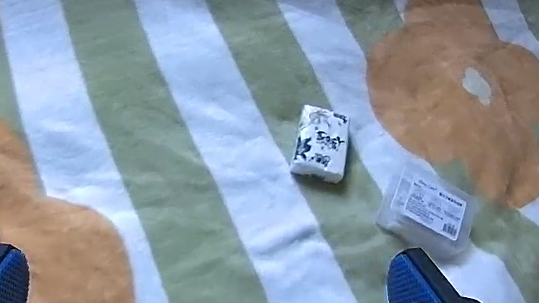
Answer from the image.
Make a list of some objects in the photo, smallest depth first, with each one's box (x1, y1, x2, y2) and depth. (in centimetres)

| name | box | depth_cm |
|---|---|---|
| clear plastic case | [377, 161, 477, 260] | 35.4 |
| white patterned small box | [290, 105, 349, 183] | 38.5 |

